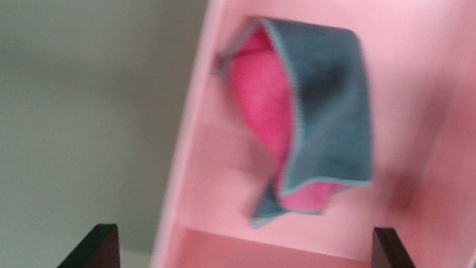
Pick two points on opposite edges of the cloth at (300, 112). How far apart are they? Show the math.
Physical size ≈ 17.7 cm
Endpoints: (280, 19), (323, 210)
Size in pixels = √((323 − 280)² + (210 − 19)²) = 196 px
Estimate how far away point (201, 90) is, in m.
0.290
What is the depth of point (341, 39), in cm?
37.5
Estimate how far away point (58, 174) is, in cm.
40.1
